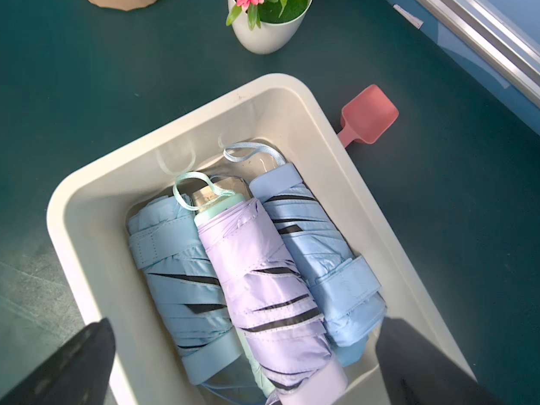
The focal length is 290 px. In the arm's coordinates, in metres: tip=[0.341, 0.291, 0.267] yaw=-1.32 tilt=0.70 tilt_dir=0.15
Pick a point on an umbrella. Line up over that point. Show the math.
Umbrella: pixel (343, 285)
Going straight down, the gripper lands at: (234, 292)
Offset right in the image ~ 0.096 m
Offset up in the image ~ 0.003 m
Image right, in the arm's axes = (cos(yaw), sin(yaw)) = (cos(-1.32), sin(-1.32)) = (0.248, -0.969)
Image up, in the arm's axes = (-sin(yaw), cos(yaw)) = (0.969, 0.248)
Move = offset right * image right + offset up * image up = 0.096 * (0.248, -0.969) + 0.003 * (0.969, 0.248) = (0.027, -0.092) m
New position = tip + move = (0.341, 0.291) + (0.027, -0.092) = (0.368, 0.199) m
Distance to move = sqrt(0.027**2 + (-0.092)**2) = 0.096 m
Lined up before moving (within 0.02 m)? 0.096 >= 0.02, so no
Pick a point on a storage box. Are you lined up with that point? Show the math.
Storage box: pixel (272, 111)
Going straight down, the gripper lands at: (234, 292)
Offset right in the image ~ 0.037 m
Offset up in the image ~ 0.152 m
Image right, in the arm's axes = (cos(yaw), sin(yaw)) = (cos(-1.32), sin(-1.32)) = (0.248, -0.969)
Image up, in the arm's axes = (-sin(yaw), cos(yaw)) = (0.969, 0.248)
Move = offset right * image right + offset up * image up = 0.037 * (0.248, -0.969) + 0.152 * (0.969, 0.248) = (0.156, 0.002) m
New position = tip + move = (0.341, 0.291) + (0.156, 0.002) = (0.497, 0.293) m
Distance to move = sqrt(0.156**2 + 0.002**2) = 0.156 m
Lined up (within 0.02 m)? 0.156 >= 0.02, so no
